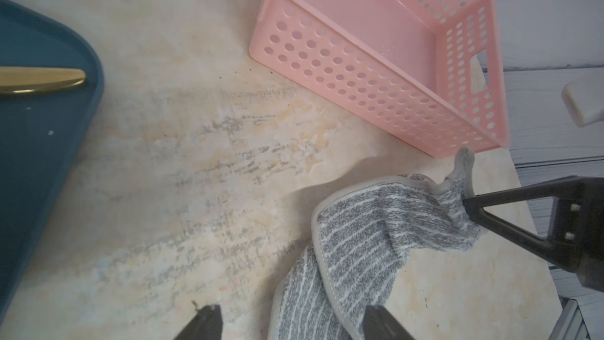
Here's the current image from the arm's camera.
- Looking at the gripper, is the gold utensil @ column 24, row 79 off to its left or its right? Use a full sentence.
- To center on the gold utensil @ column 24, row 79, the arm must translate left.
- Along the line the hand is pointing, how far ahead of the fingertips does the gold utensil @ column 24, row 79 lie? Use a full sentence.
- Ignoring sideways offset, the gold utensil @ column 24, row 79 is ahead of the fingertips along the gripper's pointing direction by 90 millimetres.
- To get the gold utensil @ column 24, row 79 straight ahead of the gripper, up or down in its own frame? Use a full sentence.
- In gripper coordinates, the vertical direction toward the gold utensil @ column 24, row 79 is up.
